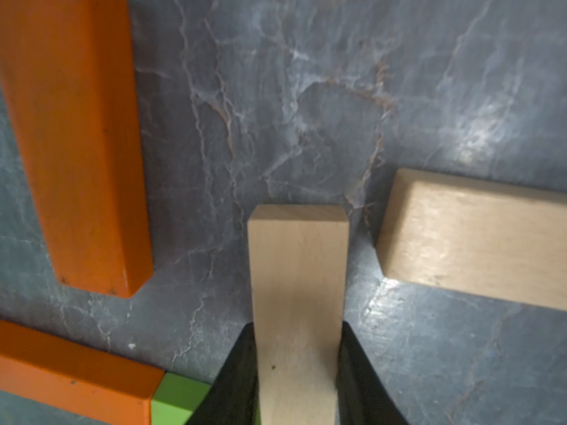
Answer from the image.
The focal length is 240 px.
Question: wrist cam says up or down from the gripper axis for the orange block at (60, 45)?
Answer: up

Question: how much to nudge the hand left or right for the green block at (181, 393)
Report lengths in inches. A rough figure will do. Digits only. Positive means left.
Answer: 2

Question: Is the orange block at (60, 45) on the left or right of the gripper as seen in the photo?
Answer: left

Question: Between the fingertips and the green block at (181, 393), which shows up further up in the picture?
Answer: the fingertips

